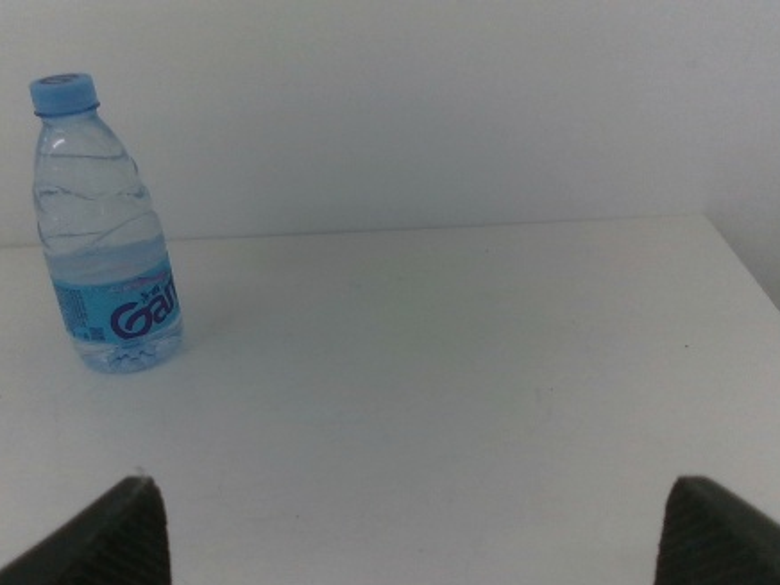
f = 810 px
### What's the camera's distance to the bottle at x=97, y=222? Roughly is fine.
Roughly 44 cm from the viewpoint.

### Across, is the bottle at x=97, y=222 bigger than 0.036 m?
yes

